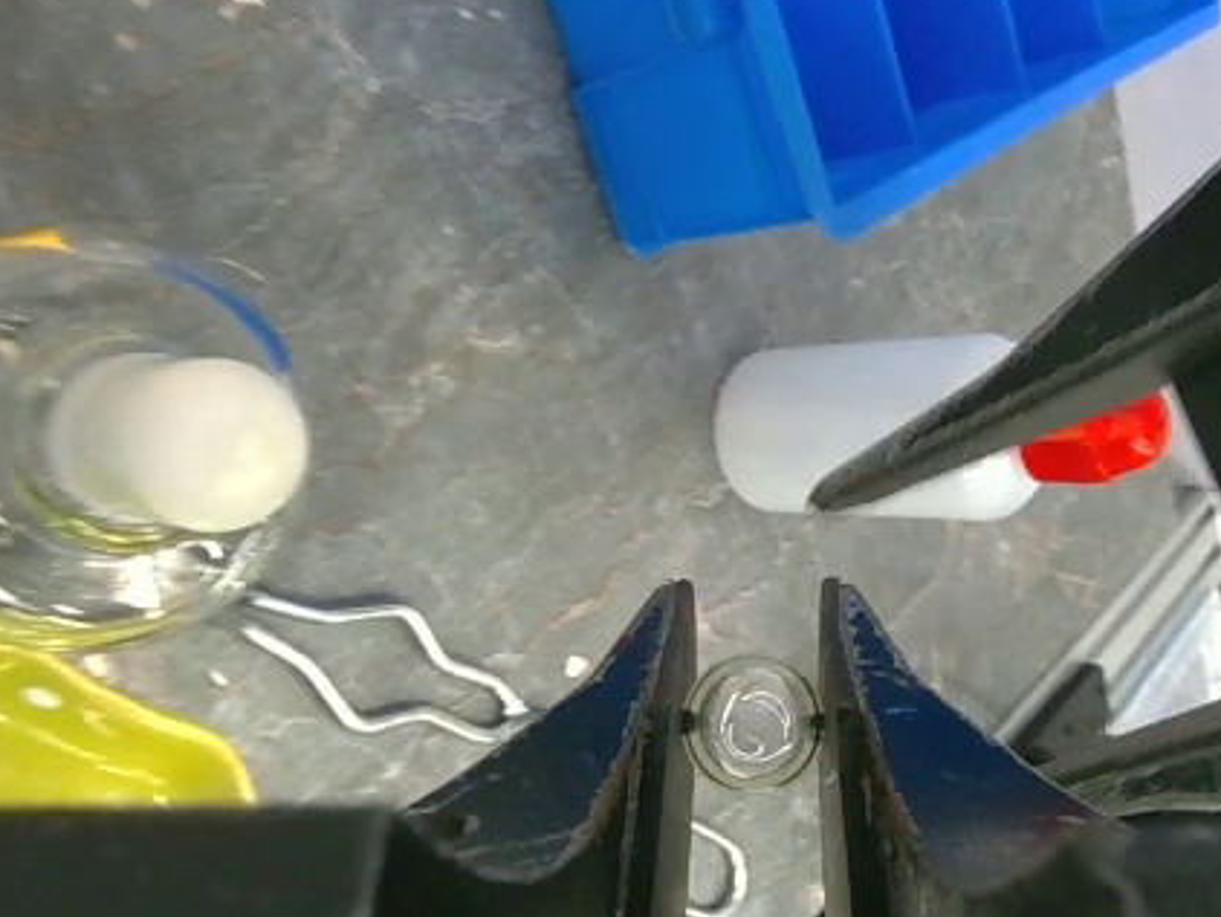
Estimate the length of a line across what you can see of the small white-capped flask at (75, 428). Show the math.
Real size ≈ 7.5 cm
Opposite edges: (48, 233), (106, 643)
Apparent size = sqrt((106 - 48)^2 + (643 - 233)^2) = 414 px
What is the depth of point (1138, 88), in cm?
66.5
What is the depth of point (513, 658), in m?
0.333
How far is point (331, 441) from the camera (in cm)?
28.9
